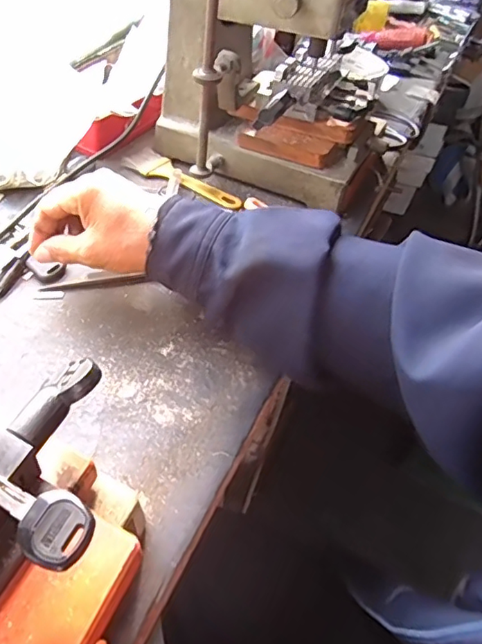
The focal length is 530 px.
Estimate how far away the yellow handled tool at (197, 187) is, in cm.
59.1
